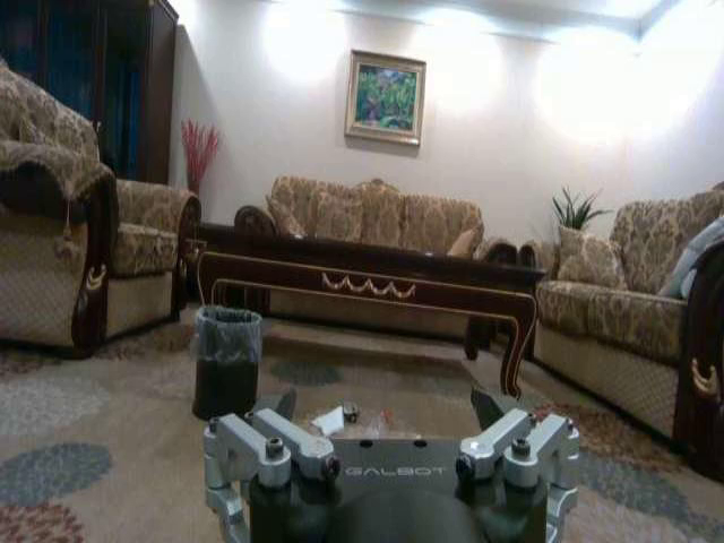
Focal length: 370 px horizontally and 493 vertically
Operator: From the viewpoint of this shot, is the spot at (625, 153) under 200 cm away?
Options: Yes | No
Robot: No
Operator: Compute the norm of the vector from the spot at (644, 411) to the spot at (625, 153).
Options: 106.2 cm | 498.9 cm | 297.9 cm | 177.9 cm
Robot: 297.9 cm
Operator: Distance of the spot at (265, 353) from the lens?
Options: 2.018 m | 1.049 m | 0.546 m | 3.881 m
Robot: 2.018 m
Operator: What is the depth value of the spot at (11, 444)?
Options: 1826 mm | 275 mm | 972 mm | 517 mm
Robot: 972 mm
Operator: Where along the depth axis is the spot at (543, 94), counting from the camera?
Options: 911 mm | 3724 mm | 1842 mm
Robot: 3724 mm
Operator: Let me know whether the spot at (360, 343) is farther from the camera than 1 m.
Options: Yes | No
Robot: Yes
